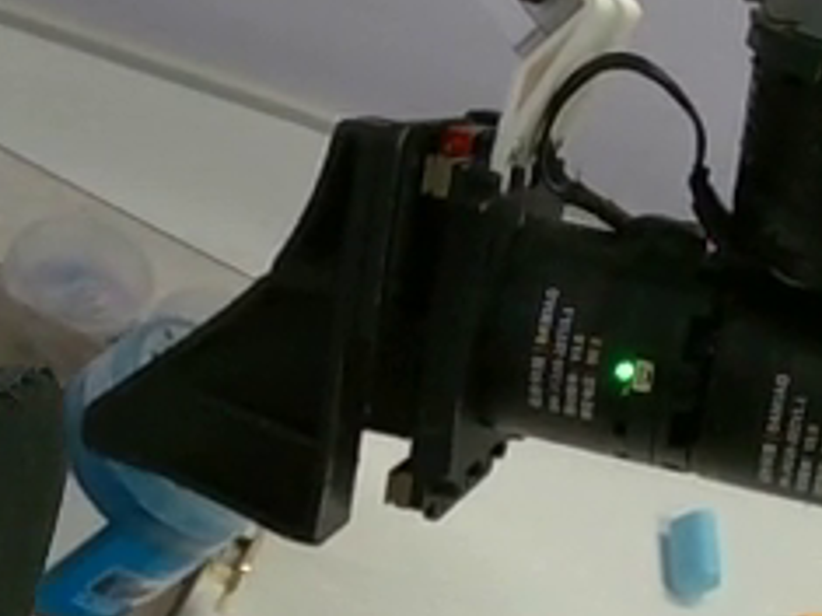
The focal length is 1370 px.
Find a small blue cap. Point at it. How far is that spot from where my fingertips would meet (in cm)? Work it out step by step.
Where the fingertips would meet: pixel (467, 390), depth ≈ 14.9 cm
Small blue cap: pixel (694, 537), depth ≈ 65.9 cm
Forward = object depth - fingertip depth = 65.9 - 14.9 = 51.0 cm
Right of the fingertips ≈ 8.9 cm
Down from the fingertips ≈ 12.6 cm
Total distance = √(forward² + right² + down²) = √(51.0² + 8.9² + 12.6²) = 53.3 cm
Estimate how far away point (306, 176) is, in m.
0.759
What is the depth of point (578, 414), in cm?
33.1
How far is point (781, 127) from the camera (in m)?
0.297
